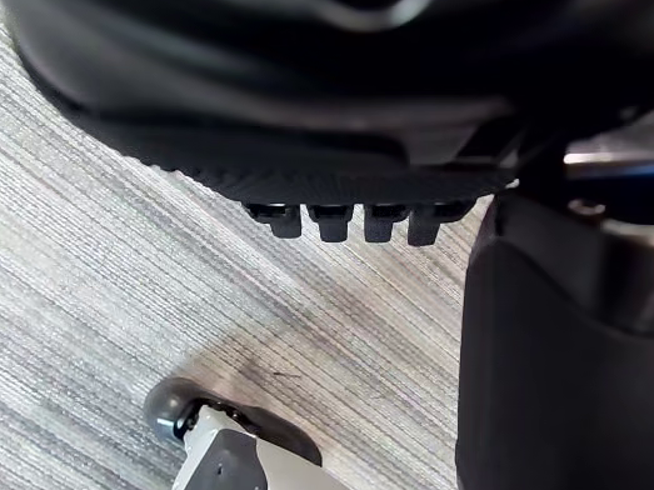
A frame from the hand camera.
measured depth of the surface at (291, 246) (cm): 45.1
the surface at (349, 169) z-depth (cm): 5.8
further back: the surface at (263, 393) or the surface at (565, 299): surface at (263, 393)
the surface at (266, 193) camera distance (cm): 7.1
